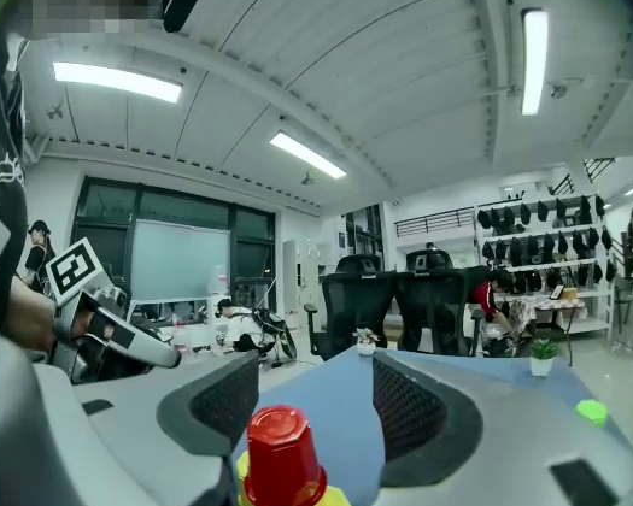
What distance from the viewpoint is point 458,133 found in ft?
6.31

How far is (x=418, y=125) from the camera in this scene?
6.409 ft

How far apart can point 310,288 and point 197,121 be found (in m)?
3.18

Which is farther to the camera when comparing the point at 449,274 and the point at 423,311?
the point at 423,311

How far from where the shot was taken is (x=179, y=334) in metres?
1.97

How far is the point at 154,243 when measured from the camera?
2.32 meters

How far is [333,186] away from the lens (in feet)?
11.83

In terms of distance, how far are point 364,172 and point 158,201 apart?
3.61 meters

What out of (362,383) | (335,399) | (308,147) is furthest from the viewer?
(308,147)

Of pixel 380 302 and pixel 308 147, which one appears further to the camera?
pixel 308 147

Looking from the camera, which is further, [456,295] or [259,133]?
[259,133]

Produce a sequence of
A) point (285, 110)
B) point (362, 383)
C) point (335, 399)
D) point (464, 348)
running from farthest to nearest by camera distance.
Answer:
point (285, 110) > point (464, 348) > point (362, 383) > point (335, 399)

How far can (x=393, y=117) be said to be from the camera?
73.75 inches

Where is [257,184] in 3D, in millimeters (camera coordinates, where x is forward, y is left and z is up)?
(3394, 1152, 1349)

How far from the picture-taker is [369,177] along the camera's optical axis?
326.5 cm

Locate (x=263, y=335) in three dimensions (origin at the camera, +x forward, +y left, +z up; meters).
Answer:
(1.939, 0.620, -0.957)

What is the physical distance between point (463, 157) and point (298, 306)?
12.825ft

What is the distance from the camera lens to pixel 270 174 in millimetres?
3072

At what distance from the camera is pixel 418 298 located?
3.530ft

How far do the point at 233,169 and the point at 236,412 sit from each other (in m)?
3.40

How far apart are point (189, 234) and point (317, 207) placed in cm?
297.5

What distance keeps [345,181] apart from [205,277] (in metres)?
3.13

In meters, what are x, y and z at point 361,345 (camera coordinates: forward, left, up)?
(0.565, -0.154, -0.314)
